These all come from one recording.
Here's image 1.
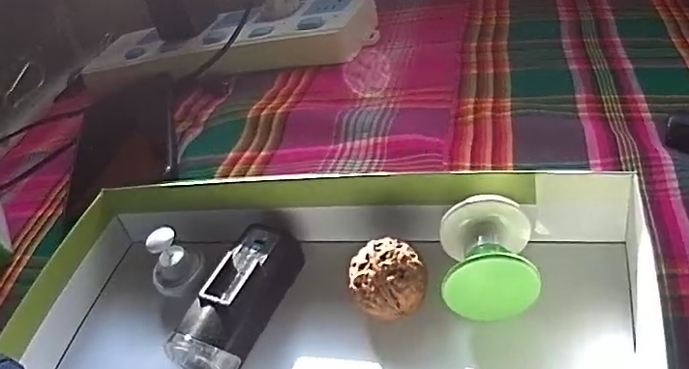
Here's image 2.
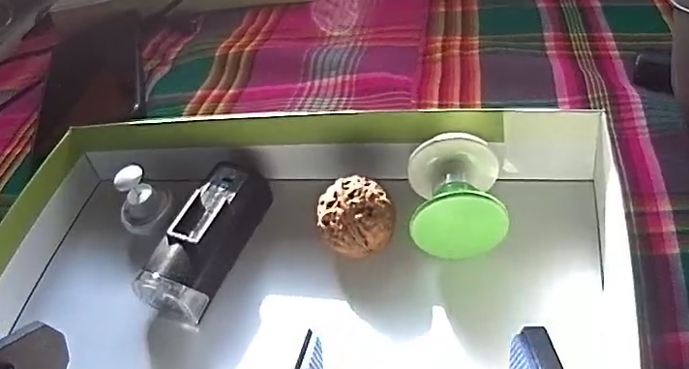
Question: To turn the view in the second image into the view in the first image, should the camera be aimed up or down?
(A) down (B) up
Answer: (B) up

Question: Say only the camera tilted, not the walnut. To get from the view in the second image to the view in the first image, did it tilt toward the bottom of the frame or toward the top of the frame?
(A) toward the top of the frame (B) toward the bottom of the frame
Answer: (A) toward the top of the frame

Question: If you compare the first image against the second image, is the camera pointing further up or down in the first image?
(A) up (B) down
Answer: (A) up

